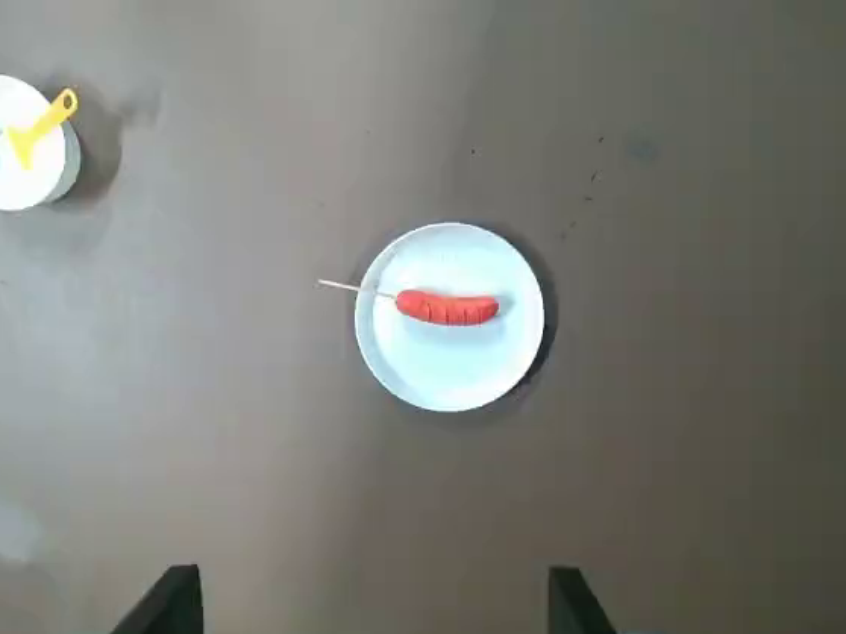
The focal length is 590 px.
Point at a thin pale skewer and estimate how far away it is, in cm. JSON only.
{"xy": [334, 284], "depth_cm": 59.0}
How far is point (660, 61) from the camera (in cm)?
54.1
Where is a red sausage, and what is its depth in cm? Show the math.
Position in the image: (428, 307)
Opposite edges: (396, 304), (497, 313)
Size in the image = √((497 − 396)² + (313 − 304)²) = 101 px
True size ≈ 9.7 cm
Depth = focal length × true size ÷ size in the image = 590 × 9.7 ÷ 101 = 56.7 cm
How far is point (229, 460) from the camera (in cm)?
62.7
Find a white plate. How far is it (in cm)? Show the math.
Position in the image: (437, 367)
Opposite edges: (449, 223), (449, 410)
Size in the image = 410 − 223 = 187 px
True size ≈ 18.4 cm
Depth = focal length × true size ÷ size in the image = 590 × 18.4 ÷ 187 = 58.1 cm
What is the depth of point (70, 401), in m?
0.624
